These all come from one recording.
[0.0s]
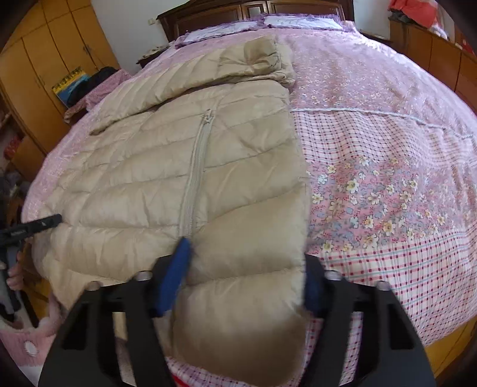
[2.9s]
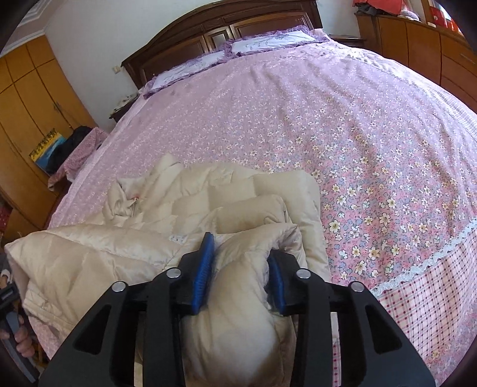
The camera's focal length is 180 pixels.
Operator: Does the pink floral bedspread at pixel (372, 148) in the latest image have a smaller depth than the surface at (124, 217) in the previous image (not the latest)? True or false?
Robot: false
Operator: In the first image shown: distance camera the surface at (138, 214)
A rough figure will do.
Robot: 135 millimeters
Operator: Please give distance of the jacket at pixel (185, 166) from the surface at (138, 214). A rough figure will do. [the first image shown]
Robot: 58 millimeters
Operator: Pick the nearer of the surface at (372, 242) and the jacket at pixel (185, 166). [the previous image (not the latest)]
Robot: the surface at (372, 242)
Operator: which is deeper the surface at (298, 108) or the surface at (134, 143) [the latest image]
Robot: the surface at (134, 143)
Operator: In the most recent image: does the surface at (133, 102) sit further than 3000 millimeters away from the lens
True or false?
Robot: false
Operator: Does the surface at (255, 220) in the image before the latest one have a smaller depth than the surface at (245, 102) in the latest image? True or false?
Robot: true
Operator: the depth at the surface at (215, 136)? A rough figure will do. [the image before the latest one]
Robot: 167 millimeters
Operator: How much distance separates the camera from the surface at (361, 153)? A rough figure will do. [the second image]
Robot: 189 millimeters
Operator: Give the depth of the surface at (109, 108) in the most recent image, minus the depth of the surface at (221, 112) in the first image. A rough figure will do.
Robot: 1488 millimeters
